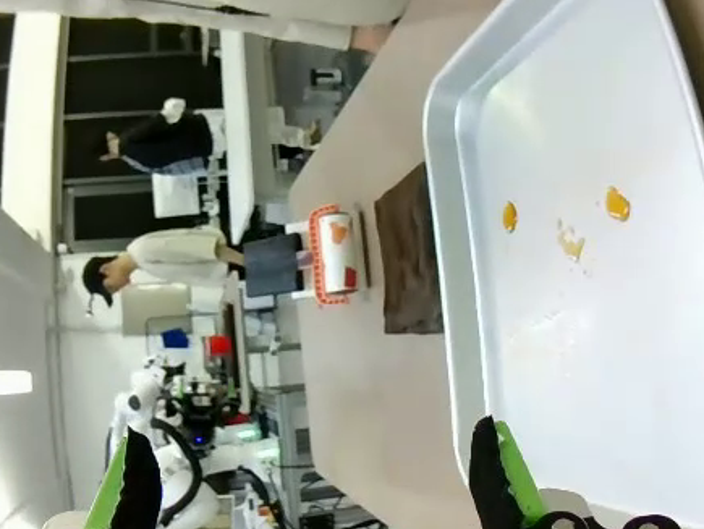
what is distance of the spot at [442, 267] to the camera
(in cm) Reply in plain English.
From the viewpoint of this photo, the spot at [442, 267] is 51.3cm away.

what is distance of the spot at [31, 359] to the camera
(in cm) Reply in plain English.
From the viewpoint of this photo, the spot at [31, 359] is 450.5cm away.

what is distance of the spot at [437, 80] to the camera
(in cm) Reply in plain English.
From the viewpoint of this photo, the spot at [437, 80] is 49.6cm away.

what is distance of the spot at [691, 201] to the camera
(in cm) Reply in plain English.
From the viewpoint of this photo, the spot at [691, 201] is 27.6cm away.

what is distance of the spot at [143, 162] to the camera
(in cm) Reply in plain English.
From the viewpoint of this photo, the spot at [143, 162] is 411.6cm away.

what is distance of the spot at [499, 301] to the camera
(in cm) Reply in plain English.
From the viewpoint of this photo, the spot at [499, 301] is 47.3cm away.

